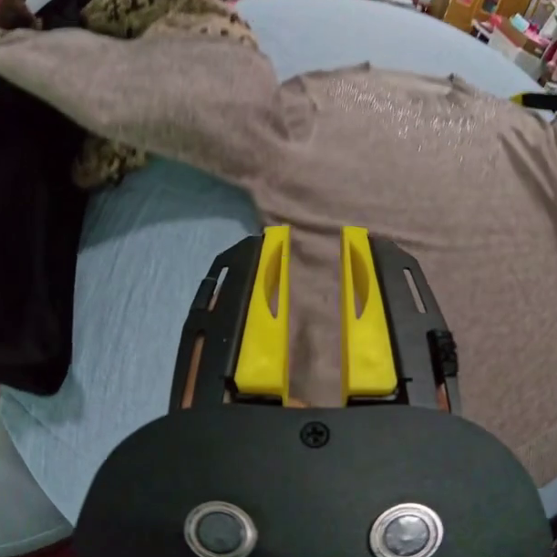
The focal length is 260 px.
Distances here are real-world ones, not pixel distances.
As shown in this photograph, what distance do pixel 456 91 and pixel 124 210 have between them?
53.5 centimetres

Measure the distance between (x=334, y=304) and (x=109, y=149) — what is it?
0.280 meters

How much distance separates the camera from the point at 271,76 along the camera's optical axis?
237mm

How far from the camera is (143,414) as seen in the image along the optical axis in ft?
0.668

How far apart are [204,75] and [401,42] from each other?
0.465m

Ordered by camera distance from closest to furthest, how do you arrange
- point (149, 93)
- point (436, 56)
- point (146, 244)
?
1. point (149, 93)
2. point (146, 244)
3. point (436, 56)

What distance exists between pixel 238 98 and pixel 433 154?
0.242 m

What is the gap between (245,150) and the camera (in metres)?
0.220

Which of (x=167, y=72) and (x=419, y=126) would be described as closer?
(x=167, y=72)

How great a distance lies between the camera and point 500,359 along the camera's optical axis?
0.187m

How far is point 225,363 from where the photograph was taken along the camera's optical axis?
7.3cm

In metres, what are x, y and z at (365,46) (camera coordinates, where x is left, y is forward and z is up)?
(-0.156, 0.341, 0.440)

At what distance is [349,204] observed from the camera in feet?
0.791

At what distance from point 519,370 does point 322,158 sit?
31.3cm

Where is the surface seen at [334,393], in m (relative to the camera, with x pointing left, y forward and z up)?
(-0.043, 0.199, -0.095)

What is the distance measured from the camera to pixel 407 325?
7.5cm

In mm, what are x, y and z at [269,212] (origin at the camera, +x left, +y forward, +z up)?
(9, 232, 60)

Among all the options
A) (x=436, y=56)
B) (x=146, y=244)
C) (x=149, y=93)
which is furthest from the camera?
(x=436, y=56)

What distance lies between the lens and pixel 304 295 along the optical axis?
22.2 centimetres

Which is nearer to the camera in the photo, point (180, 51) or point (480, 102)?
point (180, 51)

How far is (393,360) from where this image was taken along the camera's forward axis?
0.069 m

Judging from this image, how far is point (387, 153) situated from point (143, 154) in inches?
11.20

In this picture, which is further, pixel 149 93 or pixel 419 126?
pixel 419 126
